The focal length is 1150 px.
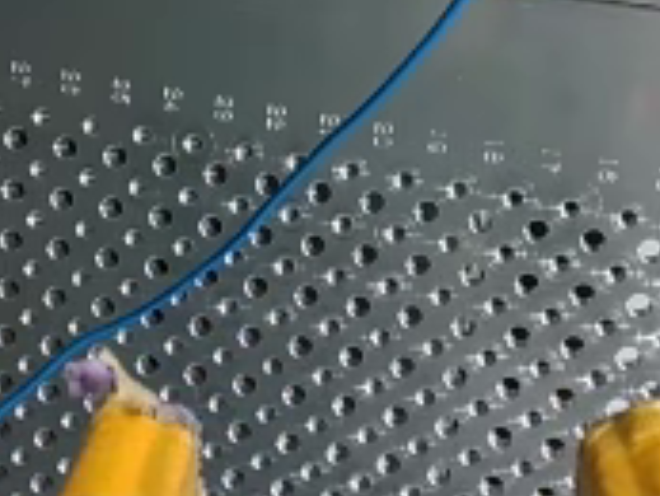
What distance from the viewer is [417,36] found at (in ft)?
1.304

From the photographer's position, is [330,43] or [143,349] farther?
[143,349]

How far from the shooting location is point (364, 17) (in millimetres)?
401

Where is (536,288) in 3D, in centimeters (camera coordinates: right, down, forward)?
(7.4, 1.4, 40.8)

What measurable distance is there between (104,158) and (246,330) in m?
0.084

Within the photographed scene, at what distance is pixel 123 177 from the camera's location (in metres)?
0.435

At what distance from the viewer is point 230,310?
1.445 ft

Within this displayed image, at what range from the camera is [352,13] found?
40.1cm

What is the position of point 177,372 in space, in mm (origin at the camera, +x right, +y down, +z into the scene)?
(-59, 48, 448)

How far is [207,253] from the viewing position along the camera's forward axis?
0.434 meters

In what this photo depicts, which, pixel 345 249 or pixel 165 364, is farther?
pixel 165 364

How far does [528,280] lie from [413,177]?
0.056 meters

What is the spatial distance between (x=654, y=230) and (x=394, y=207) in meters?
0.091

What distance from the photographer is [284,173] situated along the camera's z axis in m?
0.420

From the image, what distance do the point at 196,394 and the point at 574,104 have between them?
182 millimetres

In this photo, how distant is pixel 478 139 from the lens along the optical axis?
1.315 feet

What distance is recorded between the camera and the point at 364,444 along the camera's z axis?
1.433 feet

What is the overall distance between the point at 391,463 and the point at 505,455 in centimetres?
4.5

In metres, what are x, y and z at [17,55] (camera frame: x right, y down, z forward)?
(-0.116, -0.072, 0.435)

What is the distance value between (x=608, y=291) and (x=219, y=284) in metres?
0.144
